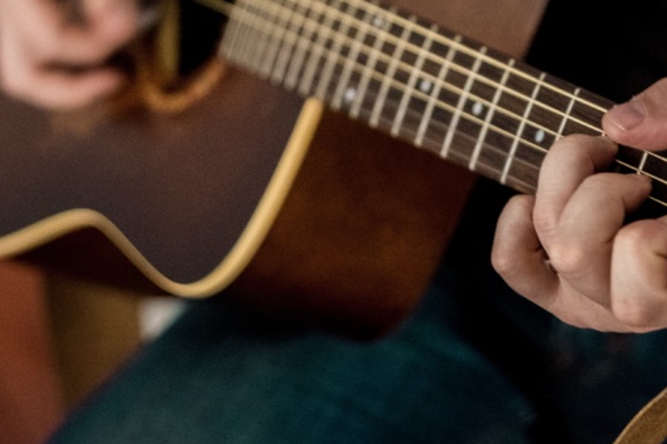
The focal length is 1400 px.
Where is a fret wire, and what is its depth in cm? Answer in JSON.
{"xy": [519, 130], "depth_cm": 50.1}
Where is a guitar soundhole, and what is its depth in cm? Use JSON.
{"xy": [191, 18], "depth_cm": 76.2}
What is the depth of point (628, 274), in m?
0.47
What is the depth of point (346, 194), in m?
0.68
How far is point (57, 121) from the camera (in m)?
0.82
